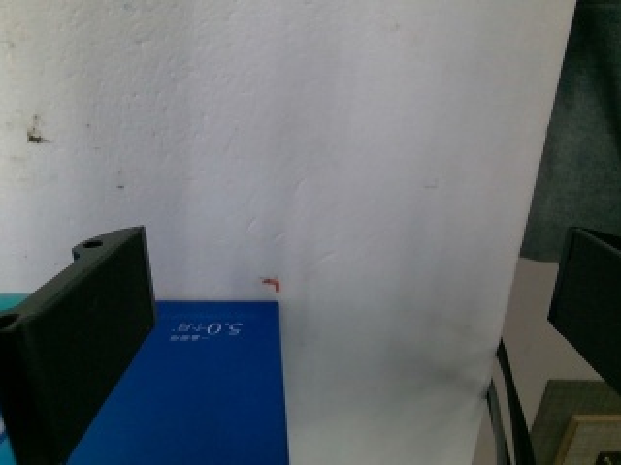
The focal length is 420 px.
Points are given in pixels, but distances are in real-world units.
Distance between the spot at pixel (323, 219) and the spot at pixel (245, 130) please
6.1 centimeters

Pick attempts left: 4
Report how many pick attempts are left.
There are 4 pick attempts left.

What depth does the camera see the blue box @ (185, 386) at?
17.0 centimeters

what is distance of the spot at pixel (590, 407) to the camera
121.0 centimeters

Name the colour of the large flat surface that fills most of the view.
White

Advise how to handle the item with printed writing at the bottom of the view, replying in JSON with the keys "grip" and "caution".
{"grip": "close the jaws gently on opposite edges", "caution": "avoid squeezing hard or scratching the printed face"}

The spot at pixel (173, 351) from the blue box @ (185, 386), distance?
2.5 centimeters

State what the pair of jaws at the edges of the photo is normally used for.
They are used to grip and hold objects so they can be picked up and moved.

